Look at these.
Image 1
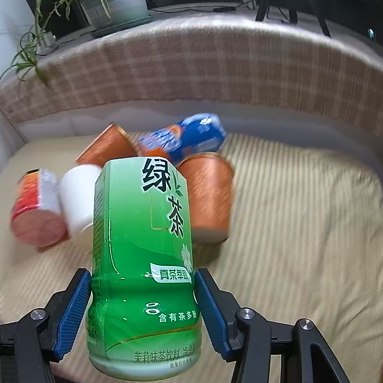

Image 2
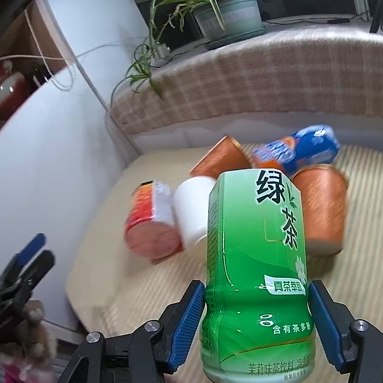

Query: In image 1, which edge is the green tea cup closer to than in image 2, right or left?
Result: left
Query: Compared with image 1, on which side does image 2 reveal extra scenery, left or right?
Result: left
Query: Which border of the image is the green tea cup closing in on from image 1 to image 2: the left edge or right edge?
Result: right edge
